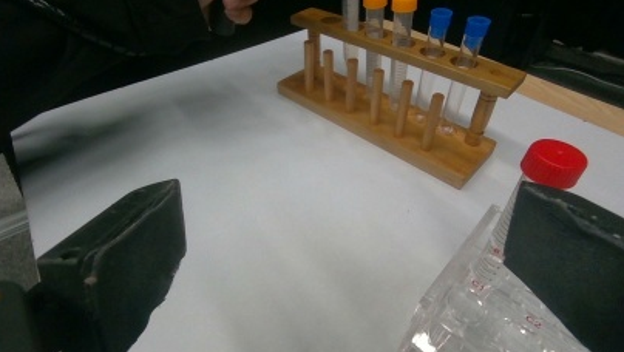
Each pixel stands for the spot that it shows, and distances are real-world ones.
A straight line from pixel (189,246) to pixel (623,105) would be 73.7 in long.
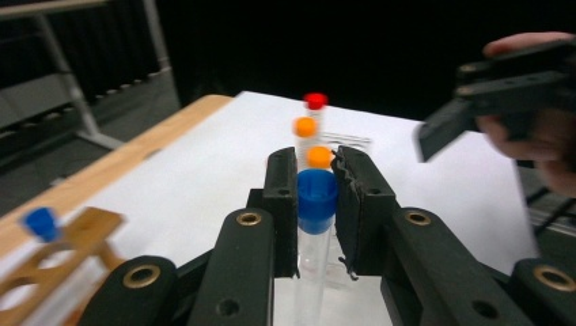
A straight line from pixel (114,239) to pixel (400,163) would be 14.9 in long.
